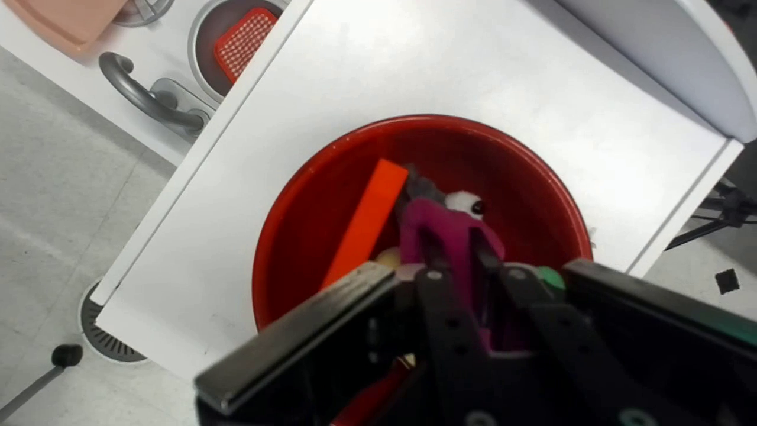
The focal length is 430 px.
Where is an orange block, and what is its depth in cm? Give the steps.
Location: (390, 175)
Edges: (350, 222), (378, 236)
Size in the image = √((378 − 350)² + (236 − 222)²) = 31 px
Real size ≈ 1.4 cm
Depth = focal length × real size ÷ size in the image = 430 × 1.4 ÷ 31 = 19.4 cm
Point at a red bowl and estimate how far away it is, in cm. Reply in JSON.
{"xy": [463, 154], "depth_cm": 21.9}
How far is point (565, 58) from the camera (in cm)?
24.9
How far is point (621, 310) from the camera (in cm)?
11.0
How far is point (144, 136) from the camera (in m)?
0.622
